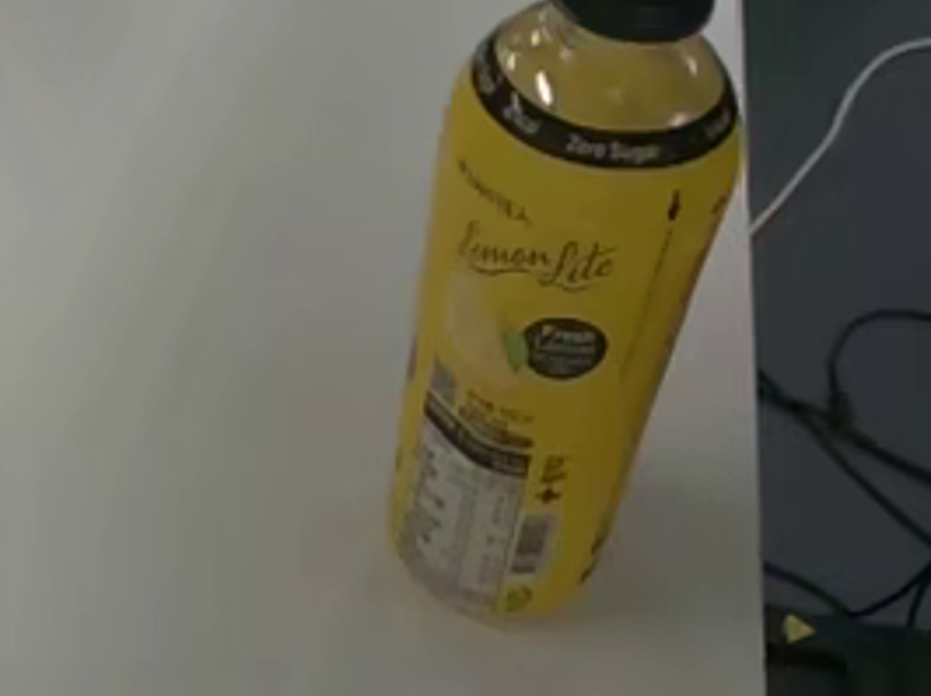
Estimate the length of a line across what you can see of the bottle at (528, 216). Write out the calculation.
True size: about 5.8 cm
Edge pixels: (435, 183), (694, 277)
Apparent size = sqrt((694 - 435)^2 + (277 - 183)^2) = 276 px
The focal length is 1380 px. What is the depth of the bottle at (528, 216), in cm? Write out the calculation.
Depth = focal length * true size / apparent size = 1380 * 5.8 / 276 = 29.0 cm
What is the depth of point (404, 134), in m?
0.518
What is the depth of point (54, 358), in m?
0.430
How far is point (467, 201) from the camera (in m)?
0.283
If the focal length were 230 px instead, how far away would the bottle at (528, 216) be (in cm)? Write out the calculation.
Depth = focal length * true size / apparent size = 230 * 5.8 / 276 = 4.8 cm
